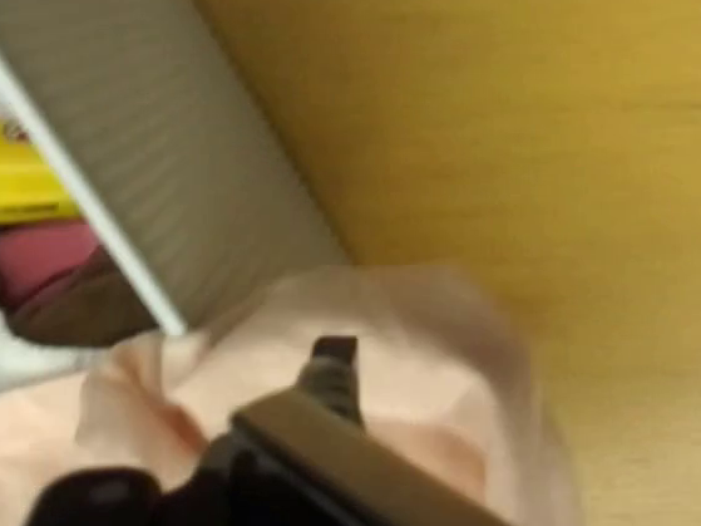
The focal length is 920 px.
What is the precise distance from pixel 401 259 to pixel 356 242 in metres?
0.020

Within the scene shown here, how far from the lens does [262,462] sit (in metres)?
0.112

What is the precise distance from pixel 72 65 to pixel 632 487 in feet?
1.017

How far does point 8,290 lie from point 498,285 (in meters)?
0.201

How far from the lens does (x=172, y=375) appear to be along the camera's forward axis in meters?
0.235

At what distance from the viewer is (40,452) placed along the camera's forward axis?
331 millimetres

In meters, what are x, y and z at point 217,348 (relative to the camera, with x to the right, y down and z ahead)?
(-0.033, 0.021, 0.234)

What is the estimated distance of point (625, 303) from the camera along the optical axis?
0.382 meters

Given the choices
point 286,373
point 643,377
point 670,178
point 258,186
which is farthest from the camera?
point 643,377

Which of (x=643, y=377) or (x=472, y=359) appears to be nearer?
(x=472, y=359)

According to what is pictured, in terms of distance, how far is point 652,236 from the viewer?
0.367 meters

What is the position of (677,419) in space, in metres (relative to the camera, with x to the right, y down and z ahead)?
(0.145, 0.070, 0.399)

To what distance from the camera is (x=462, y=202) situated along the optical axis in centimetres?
37.8

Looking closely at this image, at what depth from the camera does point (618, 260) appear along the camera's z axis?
0.375 meters

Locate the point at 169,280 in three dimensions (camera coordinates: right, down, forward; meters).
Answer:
(-0.044, 0.004, 0.233)

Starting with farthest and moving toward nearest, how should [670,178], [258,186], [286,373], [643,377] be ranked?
[643,377] > [670,178] > [258,186] > [286,373]

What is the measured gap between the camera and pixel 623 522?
0.427 m

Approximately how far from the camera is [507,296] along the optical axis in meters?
0.391

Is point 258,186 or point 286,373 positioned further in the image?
point 258,186

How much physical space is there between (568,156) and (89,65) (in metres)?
0.192

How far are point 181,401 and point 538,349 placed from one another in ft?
0.668

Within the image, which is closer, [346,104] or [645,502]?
[346,104]

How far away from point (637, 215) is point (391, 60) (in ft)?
0.384
